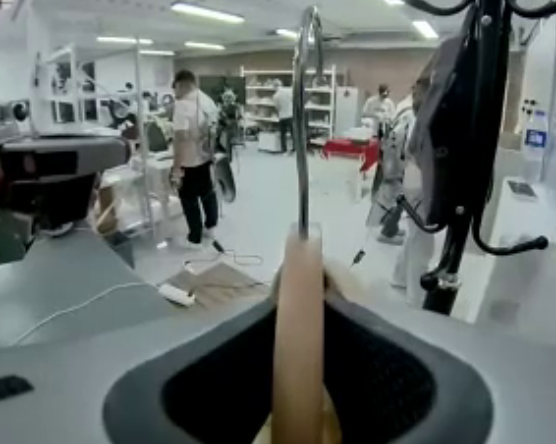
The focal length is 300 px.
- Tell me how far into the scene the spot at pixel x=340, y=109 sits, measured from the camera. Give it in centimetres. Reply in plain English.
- The spot at pixel x=340, y=109 is at a depth of 492.5 centimetres.
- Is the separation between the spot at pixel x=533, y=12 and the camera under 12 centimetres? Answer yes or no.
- no
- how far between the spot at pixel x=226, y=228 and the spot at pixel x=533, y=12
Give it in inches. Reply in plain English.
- As the crow flies, the spot at pixel x=226, y=228 to the spot at pixel x=533, y=12 is 126.6 inches.
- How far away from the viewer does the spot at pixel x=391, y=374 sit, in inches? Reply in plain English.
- Measured from the camera, the spot at pixel x=391, y=374 is 3.0 inches away.
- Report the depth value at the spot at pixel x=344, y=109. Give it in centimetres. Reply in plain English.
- The estimated depth of the spot at pixel x=344, y=109 from the camera is 489.8 centimetres.
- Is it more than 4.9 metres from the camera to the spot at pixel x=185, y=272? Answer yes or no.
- no
